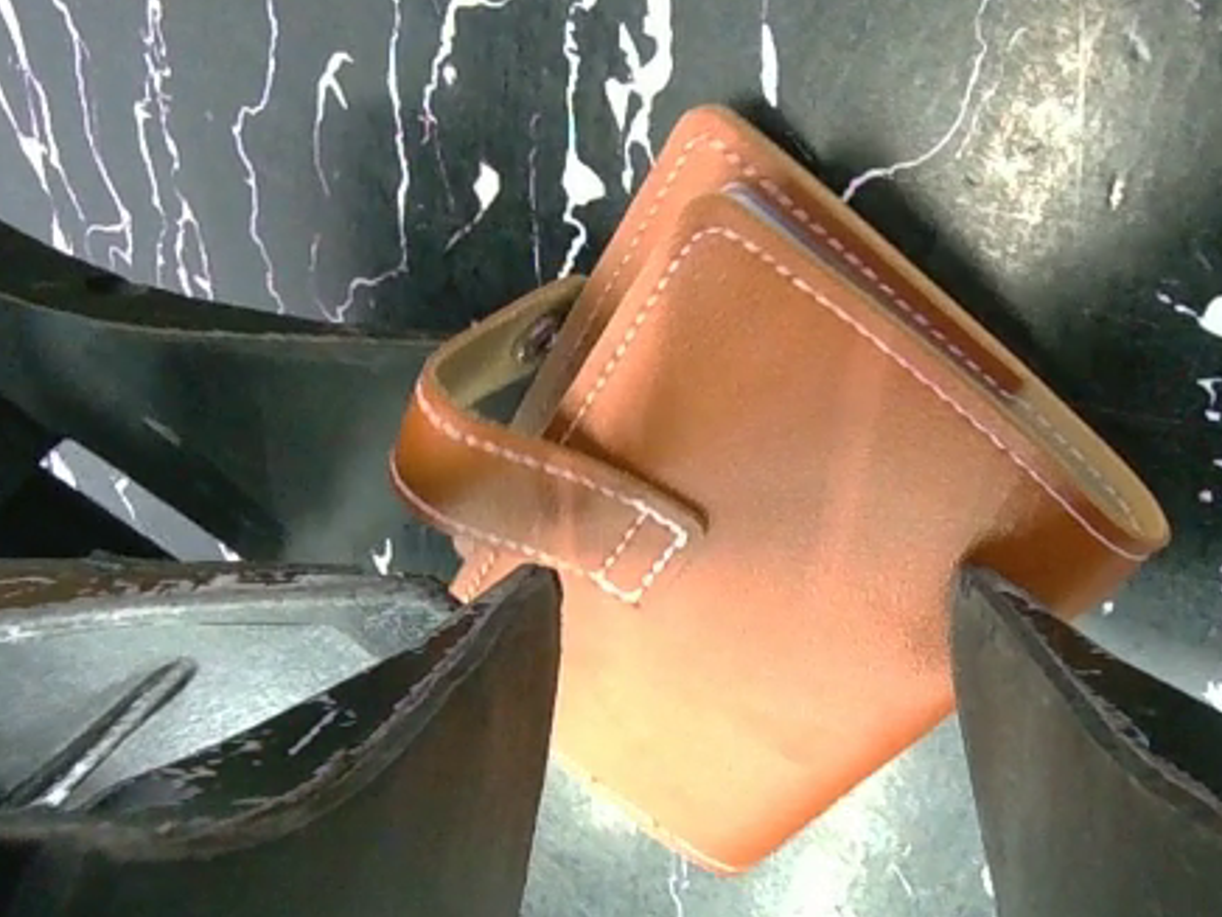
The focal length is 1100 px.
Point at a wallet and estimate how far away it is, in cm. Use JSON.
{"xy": [763, 447], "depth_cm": 14.4}
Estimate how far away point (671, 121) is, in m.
0.158
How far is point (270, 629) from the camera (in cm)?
13.2
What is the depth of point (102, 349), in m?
0.177
